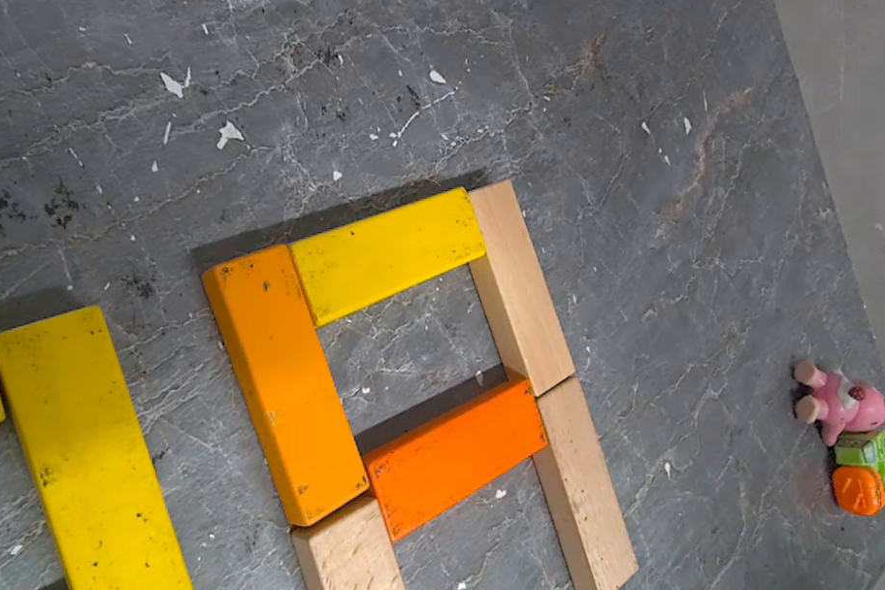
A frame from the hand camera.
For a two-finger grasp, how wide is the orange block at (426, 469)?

Roughly 0.031 m.

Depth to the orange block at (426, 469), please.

Roughly 0.246 m.

